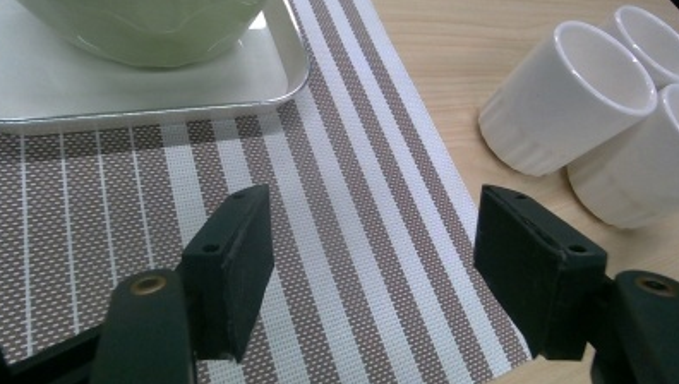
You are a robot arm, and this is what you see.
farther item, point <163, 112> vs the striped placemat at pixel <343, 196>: striped placemat at pixel <343, 196>
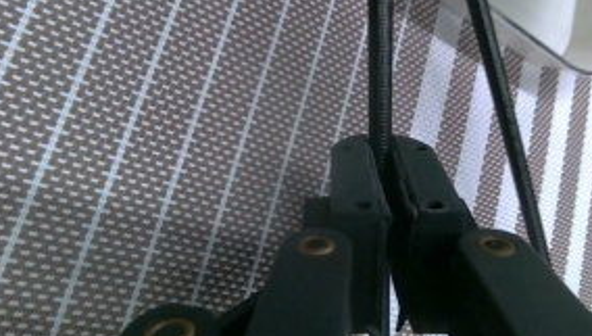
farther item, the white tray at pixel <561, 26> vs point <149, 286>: white tray at pixel <561, 26>
